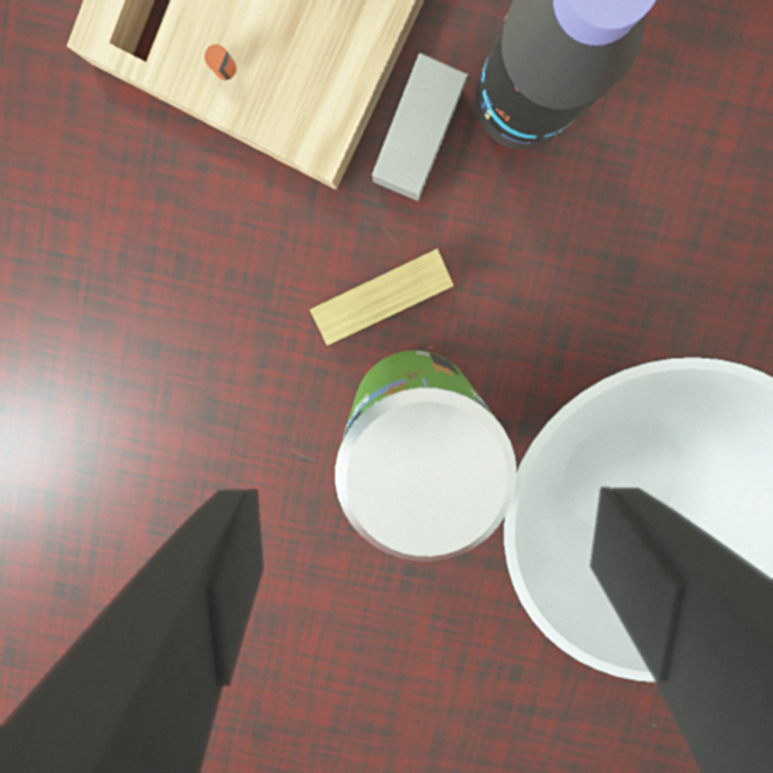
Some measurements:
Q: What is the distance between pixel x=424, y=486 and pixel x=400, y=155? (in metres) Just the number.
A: 0.166
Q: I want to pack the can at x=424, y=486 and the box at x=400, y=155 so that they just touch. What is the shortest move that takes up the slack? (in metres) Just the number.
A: 0.079
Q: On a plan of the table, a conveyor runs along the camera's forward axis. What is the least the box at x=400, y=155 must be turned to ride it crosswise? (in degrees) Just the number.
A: 68
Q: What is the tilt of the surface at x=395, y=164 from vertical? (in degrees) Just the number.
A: 90
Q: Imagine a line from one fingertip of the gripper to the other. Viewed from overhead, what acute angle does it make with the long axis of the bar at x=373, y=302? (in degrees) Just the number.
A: 25
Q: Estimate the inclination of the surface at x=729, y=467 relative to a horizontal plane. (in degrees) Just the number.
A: 55
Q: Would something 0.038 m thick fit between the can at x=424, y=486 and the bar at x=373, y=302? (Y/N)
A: N
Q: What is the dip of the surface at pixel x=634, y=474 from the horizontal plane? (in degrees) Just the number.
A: 0
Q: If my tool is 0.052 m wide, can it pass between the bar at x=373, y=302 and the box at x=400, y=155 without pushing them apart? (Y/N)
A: N
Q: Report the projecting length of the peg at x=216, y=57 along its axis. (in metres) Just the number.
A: 0.014
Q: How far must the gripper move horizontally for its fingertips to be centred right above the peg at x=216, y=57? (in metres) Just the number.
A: 0.167
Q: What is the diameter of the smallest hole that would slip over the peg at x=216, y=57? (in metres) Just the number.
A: 0.011
